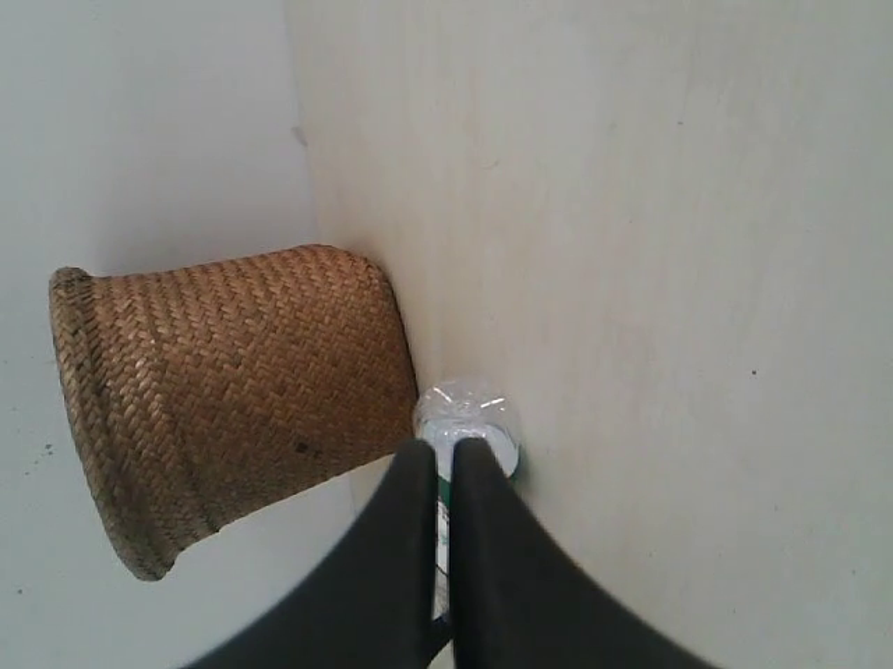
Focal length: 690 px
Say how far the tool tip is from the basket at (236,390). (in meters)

0.397

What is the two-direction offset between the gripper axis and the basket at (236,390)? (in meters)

0.142 left, 0.157 down

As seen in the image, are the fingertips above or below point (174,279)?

below

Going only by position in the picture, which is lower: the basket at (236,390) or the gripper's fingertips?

the gripper's fingertips

